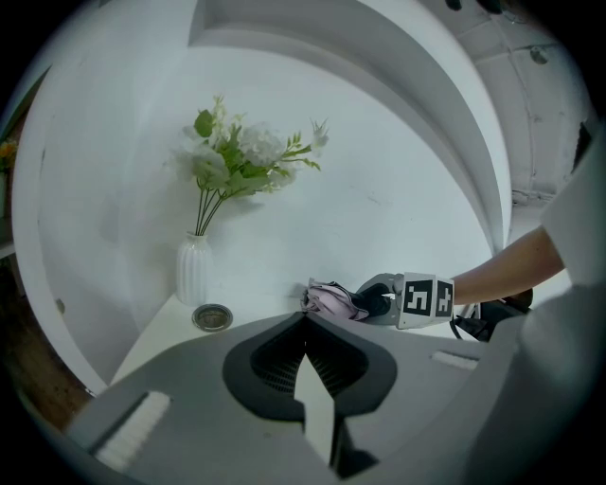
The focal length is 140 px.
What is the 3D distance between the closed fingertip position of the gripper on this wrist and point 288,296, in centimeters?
23.5

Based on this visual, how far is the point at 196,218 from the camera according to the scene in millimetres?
233

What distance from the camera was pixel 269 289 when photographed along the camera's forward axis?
1.027 feet

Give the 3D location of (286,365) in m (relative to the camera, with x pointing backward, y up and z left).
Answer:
(-0.076, -0.081, 0.011)

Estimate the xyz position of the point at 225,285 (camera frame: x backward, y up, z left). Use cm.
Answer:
(-28.3, -9.6, 16.8)

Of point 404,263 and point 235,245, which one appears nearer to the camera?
point 235,245

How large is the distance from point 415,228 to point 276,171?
47.7 cm

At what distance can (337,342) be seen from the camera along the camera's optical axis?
0.069m

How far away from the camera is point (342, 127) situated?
26.4 centimetres

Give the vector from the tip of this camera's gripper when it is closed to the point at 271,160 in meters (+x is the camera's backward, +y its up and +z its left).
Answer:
(-0.008, 0.127, 0.036)

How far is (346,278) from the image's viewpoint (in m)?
0.366

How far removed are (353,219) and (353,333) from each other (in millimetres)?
292

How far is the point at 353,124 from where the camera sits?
10.54 inches

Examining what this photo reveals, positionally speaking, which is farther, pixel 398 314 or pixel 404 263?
pixel 404 263

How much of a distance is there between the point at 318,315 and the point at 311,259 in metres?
0.227

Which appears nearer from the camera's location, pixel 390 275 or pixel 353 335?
pixel 353 335

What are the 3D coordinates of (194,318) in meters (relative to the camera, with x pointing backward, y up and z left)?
(-0.178, -0.122, 0.171)

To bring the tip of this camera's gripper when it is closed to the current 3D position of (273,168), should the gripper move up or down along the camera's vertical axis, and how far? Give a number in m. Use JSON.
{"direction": "up", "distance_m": 0.125}

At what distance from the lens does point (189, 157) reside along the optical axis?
0.316 feet

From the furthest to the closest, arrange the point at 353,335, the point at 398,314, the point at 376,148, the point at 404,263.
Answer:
the point at 404,263
the point at 376,148
the point at 398,314
the point at 353,335

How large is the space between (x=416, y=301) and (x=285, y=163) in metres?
0.260

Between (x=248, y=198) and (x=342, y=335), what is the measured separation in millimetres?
263

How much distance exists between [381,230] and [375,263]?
3.81 inches

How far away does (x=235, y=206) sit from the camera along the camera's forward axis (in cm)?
25.4

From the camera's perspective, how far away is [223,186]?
135 millimetres

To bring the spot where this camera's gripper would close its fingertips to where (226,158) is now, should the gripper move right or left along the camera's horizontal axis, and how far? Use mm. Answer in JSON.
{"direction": "left", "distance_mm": 81}

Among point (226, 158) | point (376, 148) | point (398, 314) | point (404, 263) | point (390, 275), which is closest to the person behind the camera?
point (226, 158)
